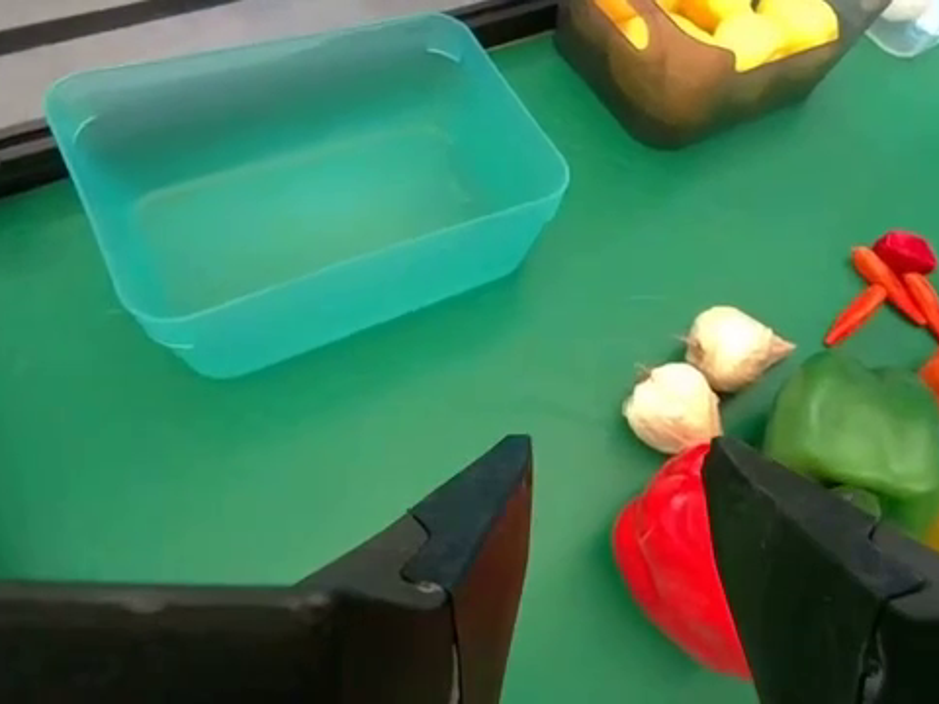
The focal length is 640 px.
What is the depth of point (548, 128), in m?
0.389
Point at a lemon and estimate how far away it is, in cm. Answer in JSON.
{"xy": [748, 32], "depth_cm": 39.3}
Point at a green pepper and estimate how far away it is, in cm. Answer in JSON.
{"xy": [857, 433], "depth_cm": 25.6}
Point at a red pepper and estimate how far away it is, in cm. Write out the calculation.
Pixel: (900, 245)
Endpoints: (886, 232), (926, 272)
Size in the image = sqrt((926 - 886)^2 + (272 - 232)^2) = 57 px
Actual size ≈ 3.4 cm
Distance = focal length * actual size / size in the image = 640 * 3.4 / 57 = 38.2 cm
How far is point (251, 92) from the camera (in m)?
0.298
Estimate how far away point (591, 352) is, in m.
0.322
